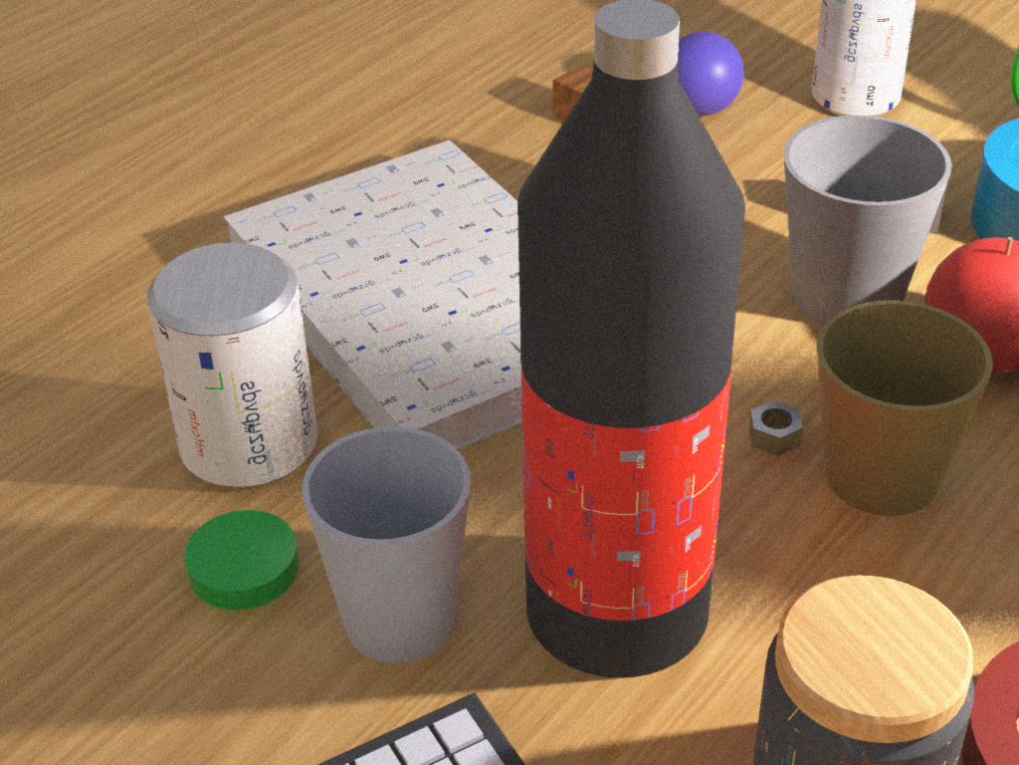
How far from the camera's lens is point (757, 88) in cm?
113.4

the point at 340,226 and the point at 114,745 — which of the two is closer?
the point at 114,745

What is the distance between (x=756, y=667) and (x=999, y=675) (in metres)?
0.107

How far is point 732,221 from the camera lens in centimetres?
60.0

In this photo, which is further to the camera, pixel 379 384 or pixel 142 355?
pixel 142 355

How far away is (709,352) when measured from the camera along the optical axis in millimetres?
625

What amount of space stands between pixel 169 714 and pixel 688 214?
13.23 inches

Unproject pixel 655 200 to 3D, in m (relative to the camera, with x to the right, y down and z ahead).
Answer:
(0.053, -0.066, 0.580)

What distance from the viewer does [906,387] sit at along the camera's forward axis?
0.832 m

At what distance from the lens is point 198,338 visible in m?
0.766

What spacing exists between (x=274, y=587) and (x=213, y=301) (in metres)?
0.142

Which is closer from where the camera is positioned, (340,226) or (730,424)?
(730,424)

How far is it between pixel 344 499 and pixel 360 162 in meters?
0.388

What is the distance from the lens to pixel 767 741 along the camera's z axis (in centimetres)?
64.8

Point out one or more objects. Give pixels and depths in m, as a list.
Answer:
- ball (709,71): 1.067 m
- book (407,289): 0.919 m

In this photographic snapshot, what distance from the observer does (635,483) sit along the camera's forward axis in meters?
0.655

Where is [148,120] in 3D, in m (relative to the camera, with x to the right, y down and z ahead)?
(-0.253, -0.184, 1.119)

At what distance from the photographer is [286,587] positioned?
77.9 cm
